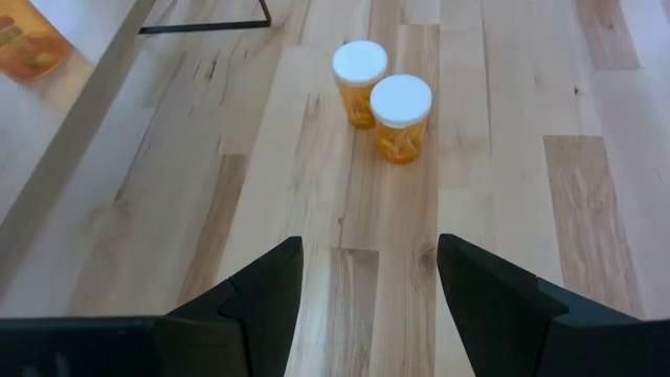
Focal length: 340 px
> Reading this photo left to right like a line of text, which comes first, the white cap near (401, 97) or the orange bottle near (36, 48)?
The orange bottle.
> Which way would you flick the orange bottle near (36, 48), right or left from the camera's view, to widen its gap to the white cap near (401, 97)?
Left.
